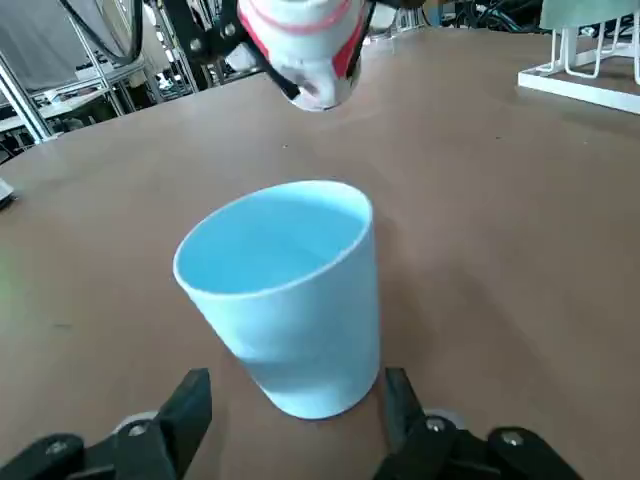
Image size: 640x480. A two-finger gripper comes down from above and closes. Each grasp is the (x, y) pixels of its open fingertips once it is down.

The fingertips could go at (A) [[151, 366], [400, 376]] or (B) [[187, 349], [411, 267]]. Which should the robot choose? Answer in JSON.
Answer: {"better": "B", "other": "slips"}

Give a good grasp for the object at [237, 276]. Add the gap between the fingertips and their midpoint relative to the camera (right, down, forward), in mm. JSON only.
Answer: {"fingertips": [[185, 329], [398, 248]], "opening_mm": 90, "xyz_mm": [-10, 18, 153]}

